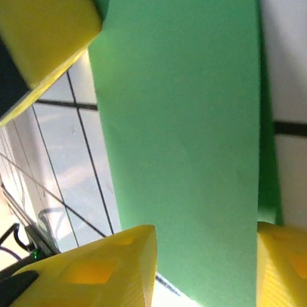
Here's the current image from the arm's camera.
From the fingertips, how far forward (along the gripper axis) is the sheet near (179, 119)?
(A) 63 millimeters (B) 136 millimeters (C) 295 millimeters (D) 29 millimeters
D
